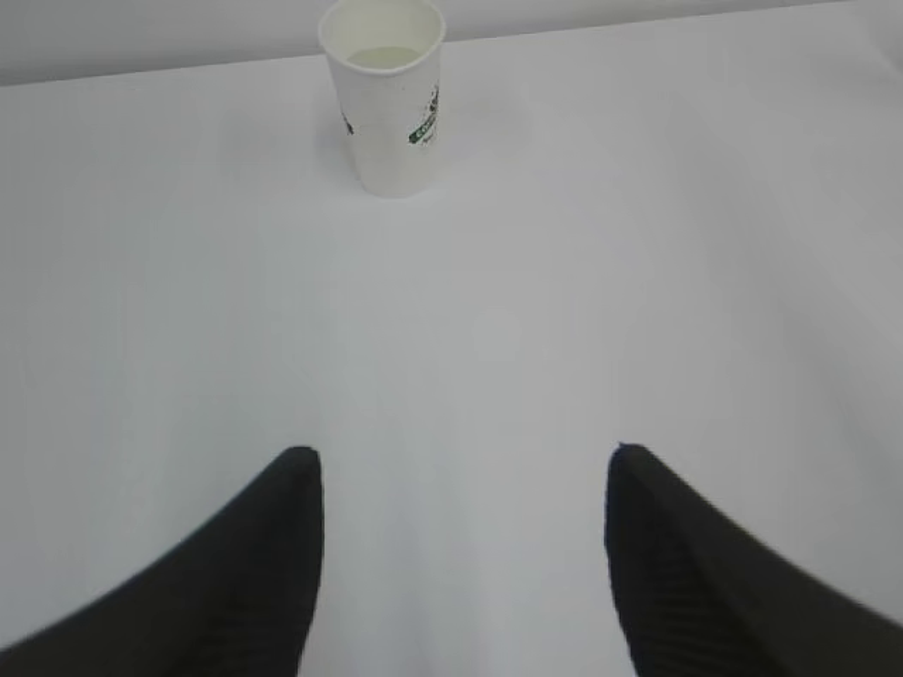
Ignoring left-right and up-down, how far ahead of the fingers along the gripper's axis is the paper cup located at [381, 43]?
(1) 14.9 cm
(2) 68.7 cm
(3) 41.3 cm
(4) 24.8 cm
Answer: 3
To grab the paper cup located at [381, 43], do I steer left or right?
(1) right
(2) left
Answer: 2
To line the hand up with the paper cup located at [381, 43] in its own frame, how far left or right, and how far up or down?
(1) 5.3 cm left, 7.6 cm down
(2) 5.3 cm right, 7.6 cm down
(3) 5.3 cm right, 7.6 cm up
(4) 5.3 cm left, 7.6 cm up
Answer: 4
